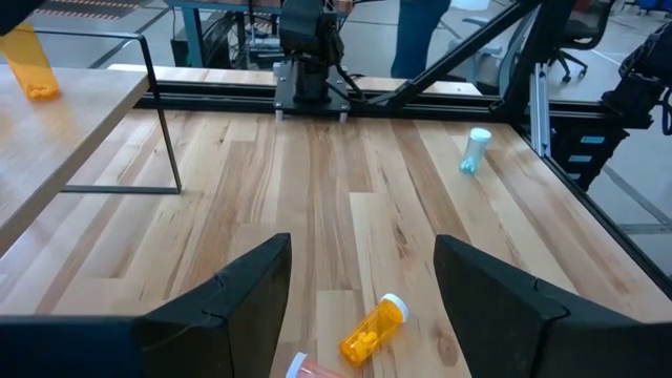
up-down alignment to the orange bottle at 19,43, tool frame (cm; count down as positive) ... -7.3
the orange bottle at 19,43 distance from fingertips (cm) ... 30.1
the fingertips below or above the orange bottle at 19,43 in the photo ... below
